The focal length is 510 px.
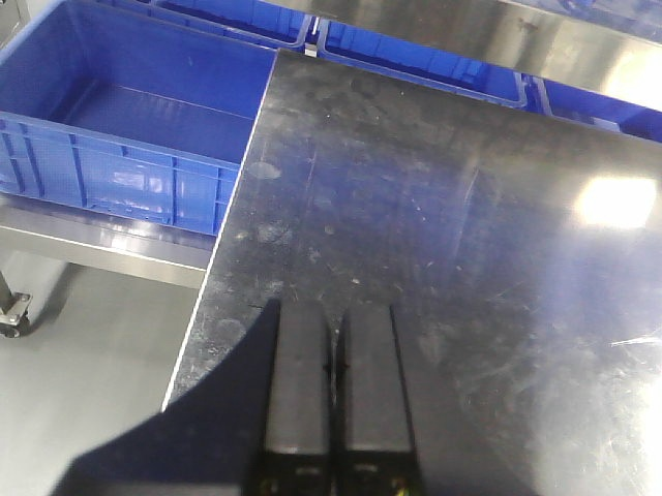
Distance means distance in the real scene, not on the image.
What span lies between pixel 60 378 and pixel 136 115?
546mm

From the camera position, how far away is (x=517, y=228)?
406mm

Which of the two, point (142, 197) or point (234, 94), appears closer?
point (142, 197)

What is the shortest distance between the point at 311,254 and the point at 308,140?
11.7 centimetres

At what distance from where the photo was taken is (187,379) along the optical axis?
0.894 ft

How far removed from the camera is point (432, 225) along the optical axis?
15.27 inches

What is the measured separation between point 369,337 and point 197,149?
2.928 feet

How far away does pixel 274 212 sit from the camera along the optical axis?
0.364m

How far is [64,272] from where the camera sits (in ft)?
3.904

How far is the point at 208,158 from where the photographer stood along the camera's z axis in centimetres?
70.5

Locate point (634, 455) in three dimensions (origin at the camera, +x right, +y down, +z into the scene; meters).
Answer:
(0.185, 0.135, 0.303)

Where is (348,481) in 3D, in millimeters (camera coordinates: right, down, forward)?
(4, 38, 77)

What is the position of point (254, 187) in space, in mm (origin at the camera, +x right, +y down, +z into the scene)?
(-48, -27, 375)

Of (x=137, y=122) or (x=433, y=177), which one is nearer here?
(x=433, y=177)

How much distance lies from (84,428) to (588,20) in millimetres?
1030

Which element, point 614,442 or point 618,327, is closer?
point 614,442

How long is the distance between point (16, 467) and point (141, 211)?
0.530 m

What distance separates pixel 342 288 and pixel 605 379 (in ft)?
0.590

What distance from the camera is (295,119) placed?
0.435m

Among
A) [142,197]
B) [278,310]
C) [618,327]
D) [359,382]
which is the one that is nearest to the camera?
[359,382]

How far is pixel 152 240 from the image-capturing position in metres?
0.798

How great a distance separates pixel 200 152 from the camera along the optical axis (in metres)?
0.941

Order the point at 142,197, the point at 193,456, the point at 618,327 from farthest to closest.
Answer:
the point at 142,197, the point at 618,327, the point at 193,456
